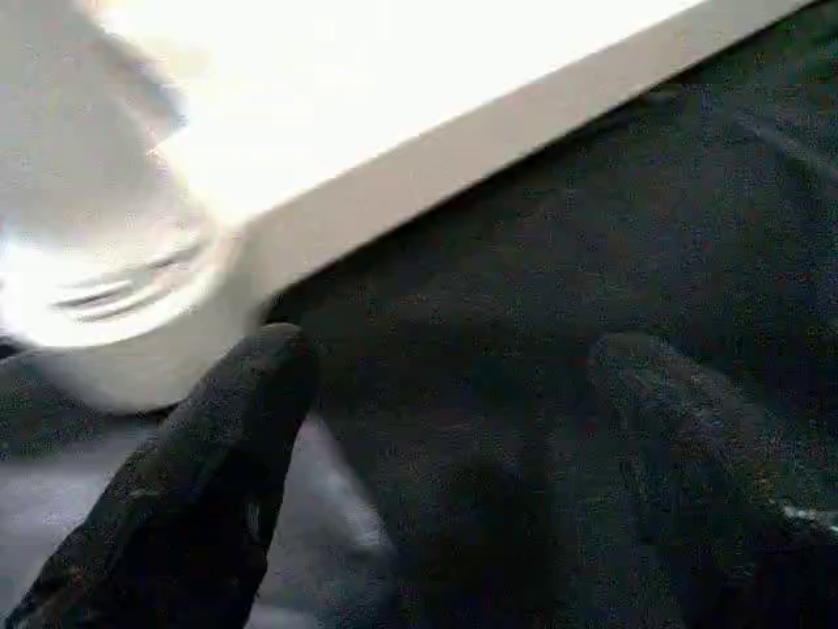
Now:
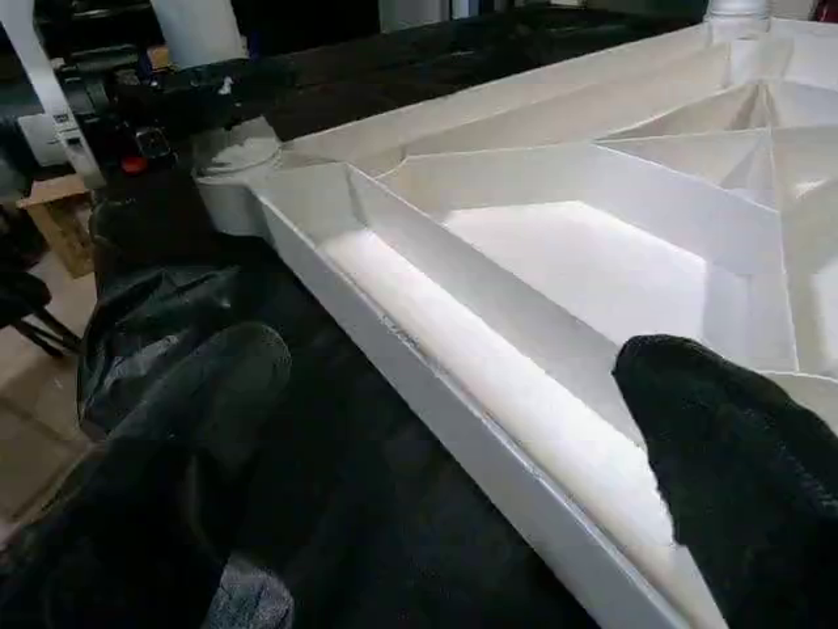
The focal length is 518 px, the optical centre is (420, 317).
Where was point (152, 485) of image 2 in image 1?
on the gripper
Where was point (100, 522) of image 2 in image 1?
on the gripper
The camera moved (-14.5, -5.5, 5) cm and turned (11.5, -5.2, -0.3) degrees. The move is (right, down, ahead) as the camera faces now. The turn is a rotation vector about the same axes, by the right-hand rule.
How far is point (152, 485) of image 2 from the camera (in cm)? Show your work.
In image 1: it moves with the camera, so can't triangulate
Depth by eye: about 6.2 cm
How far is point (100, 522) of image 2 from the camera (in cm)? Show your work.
In image 1: it moves with the camera, so can't triangulate
Depth by eye: about 5.7 cm
